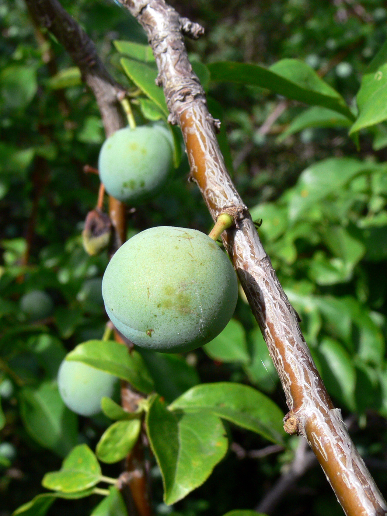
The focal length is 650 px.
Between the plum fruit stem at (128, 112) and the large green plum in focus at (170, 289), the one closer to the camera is the large green plum in focus.
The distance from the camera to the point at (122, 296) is 0.15m.
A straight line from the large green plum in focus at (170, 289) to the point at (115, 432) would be 0.08m long.
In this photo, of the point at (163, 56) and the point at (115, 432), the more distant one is the point at (115, 432).
